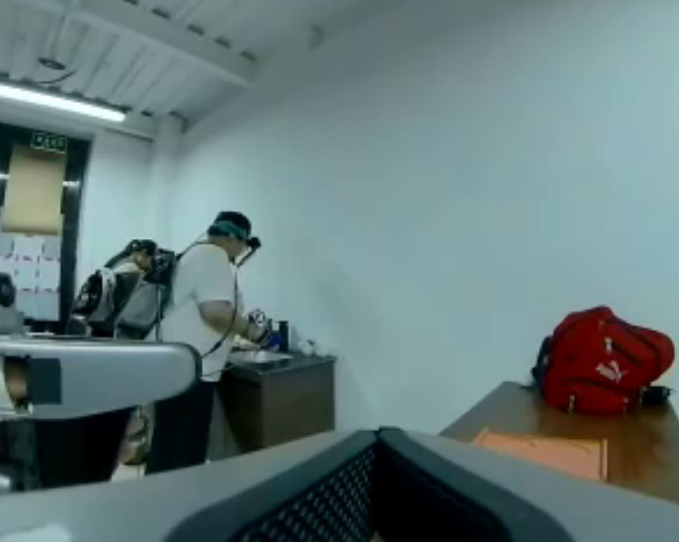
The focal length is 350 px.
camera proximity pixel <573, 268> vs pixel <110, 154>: pixel <573, 268>
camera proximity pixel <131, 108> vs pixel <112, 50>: pixel <112, 50>
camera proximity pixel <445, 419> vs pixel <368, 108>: pixel <445, 419>
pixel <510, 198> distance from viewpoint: 1.22 metres
